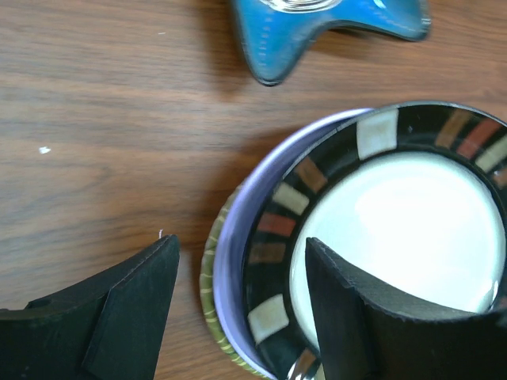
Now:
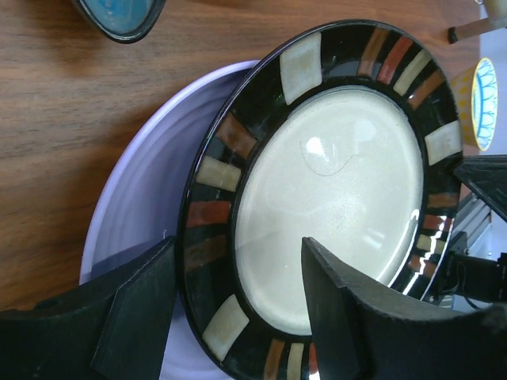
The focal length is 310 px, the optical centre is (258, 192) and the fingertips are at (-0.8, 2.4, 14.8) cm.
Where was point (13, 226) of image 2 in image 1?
[170, 195]
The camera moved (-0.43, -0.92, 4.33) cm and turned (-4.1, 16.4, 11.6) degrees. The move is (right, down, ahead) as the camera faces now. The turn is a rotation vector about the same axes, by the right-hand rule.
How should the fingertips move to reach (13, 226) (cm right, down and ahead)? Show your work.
Match in image 1: (170, 195)
Lens distortion: small
Without the rotation = (170, 195) rotated by (4.1, -16.4, -11.6) degrees = (64, 202)
Disparity in x = 64 - 13 = 51 px
Pixels from centre = 64 - 258 = -194 px
Depth = (focal length * move right - pixels from centre * move ahead) / disparity = (310 * (-0.43) - (-194) * 4.33) / 51 = (-133.3 - (-840.02)) / 51 = 706.72 / 51 = 13.9 cm
Right of the camera ≈ -11.2 cm
Down from the camera ≈ 1.6 cm
Offset = (right, down, depth) - fingertips = (-11.2, 1.6, 13.9) - (-0.8, 2.4, 14.8) = (-10.4, -0.8, -0.9) cm
Between the fingers? no
